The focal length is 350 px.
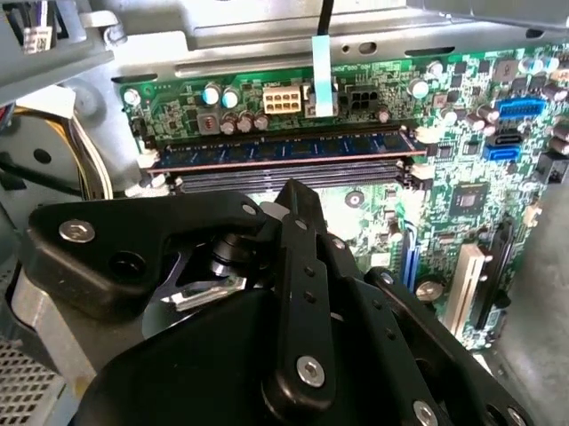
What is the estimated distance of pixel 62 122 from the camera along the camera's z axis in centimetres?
19.0

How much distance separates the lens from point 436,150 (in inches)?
7.26

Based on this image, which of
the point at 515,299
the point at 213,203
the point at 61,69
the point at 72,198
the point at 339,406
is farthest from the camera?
the point at 515,299

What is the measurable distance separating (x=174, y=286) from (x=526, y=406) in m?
0.30

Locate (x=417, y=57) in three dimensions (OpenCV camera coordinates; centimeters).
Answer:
(6.8, -7.9, 17.7)

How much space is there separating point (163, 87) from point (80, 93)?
52mm

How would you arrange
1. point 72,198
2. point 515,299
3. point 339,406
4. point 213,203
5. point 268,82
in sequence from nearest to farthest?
1. point 339,406
2. point 213,203
3. point 268,82
4. point 72,198
5. point 515,299

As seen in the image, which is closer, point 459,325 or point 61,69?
point 61,69

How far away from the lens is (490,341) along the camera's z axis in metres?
0.30

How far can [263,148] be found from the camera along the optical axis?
0.18 m

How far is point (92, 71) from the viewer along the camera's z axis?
0.19 m

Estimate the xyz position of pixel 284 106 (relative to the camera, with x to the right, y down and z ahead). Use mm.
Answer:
(0, -54, 179)

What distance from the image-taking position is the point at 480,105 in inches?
7.44

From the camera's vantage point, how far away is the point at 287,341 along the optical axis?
0.07 meters

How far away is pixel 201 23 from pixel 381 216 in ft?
0.50

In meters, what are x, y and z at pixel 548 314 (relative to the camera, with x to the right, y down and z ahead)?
(0.176, 0.068, 0.230)

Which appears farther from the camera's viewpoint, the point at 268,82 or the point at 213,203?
the point at 268,82

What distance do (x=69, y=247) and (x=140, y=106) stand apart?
14.4 cm

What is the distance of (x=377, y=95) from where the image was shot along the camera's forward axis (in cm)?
17.4

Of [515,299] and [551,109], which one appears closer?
[551,109]

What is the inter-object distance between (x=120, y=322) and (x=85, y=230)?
0.065 feet

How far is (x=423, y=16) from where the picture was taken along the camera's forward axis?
17.6 cm

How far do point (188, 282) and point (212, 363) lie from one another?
38 millimetres
